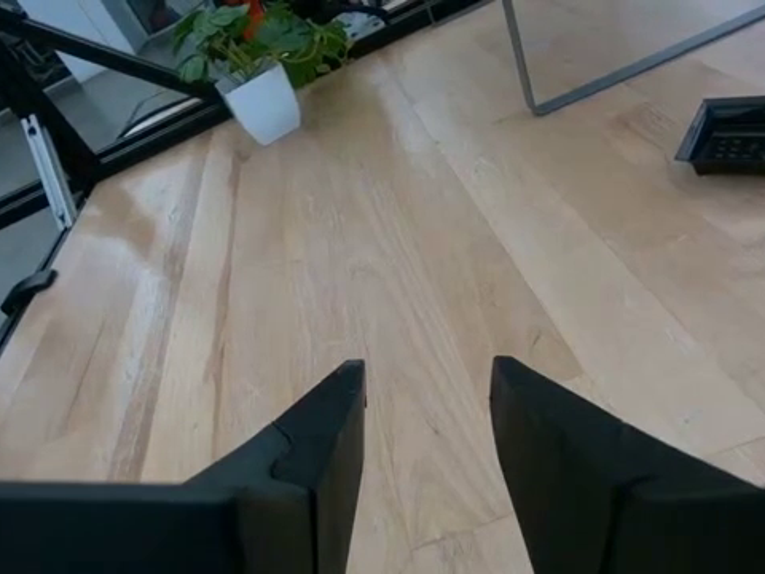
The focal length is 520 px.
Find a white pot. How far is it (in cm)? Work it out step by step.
Location: (263, 101)
Edges: (252, 79), (281, 136)
Span in the image = sqrt((281 - 252)^2 + (136 - 79)^2) = 64 px
Physical span: about 6.6 cm
Distance from the camera = focal length * physical span / span in the image = 520 * 6.6 / 64 = 53.6 cm
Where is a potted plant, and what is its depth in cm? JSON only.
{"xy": [263, 50], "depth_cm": 51.1}
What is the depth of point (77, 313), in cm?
45.2
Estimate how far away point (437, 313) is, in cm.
28.8
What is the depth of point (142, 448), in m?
0.299
